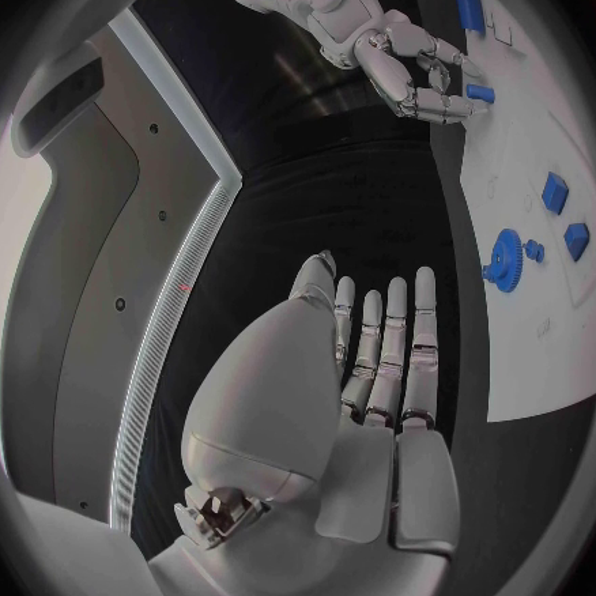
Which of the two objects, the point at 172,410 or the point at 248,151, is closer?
the point at 172,410

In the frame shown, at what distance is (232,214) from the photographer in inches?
61.00

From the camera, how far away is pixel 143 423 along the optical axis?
3.315 feet

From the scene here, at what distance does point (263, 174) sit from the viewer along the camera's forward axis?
1502 mm

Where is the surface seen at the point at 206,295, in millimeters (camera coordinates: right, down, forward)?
(-681, -14, 1280)

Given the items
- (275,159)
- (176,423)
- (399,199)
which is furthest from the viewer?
(275,159)

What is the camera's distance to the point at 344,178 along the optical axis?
0.951m

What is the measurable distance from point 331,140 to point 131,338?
5.872 ft

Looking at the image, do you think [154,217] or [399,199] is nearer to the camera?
[399,199]

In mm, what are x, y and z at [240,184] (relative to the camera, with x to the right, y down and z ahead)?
(-594, -946, 1741)

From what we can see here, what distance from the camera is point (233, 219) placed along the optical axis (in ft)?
4.867

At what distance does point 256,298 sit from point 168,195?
0.976 m

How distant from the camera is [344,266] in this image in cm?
77.6

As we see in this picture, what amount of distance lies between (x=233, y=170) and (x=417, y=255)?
1.722 m

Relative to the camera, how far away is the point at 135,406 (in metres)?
0.972

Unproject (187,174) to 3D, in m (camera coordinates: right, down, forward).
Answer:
(-0.882, -0.797, 1.211)

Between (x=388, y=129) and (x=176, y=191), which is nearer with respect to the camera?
(x=388, y=129)

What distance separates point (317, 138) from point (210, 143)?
37.01 inches

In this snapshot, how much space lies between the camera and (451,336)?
0.464m

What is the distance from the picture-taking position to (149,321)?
1.132 meters

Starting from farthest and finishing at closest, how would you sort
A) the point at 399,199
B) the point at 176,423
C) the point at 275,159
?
the point at 275,159 > the point at 176,423 > the point at 399,199

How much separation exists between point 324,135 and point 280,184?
1.394ft

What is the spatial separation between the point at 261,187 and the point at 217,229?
1.678 ft
